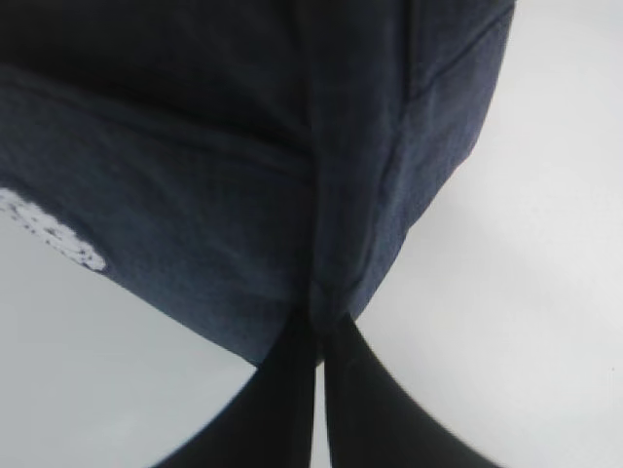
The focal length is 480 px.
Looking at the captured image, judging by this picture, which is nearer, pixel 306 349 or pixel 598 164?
pixel 306 349

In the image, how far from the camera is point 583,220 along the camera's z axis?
203 mm

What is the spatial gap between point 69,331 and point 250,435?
14.8cm

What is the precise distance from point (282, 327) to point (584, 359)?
5.45 inches

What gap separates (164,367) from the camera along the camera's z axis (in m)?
0.186

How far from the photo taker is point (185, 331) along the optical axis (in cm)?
18.9

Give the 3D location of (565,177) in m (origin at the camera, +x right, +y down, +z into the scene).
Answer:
(0.109, -0.017, 0.208)

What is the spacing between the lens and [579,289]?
197mm

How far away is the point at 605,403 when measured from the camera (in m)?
0.187

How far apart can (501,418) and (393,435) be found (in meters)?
0.139

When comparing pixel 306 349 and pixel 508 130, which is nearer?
pixel 306 349

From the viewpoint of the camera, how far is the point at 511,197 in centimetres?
20.5

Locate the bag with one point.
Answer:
(243, 175)

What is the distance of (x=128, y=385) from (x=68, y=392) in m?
0.023

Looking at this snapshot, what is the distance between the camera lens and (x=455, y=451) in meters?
0.064

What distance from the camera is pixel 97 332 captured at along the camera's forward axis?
0.618 ft

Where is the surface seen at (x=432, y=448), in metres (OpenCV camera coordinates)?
(0.016, 0.031, 0.065)

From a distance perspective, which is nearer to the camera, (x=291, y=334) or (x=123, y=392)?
(x=291, y=334)
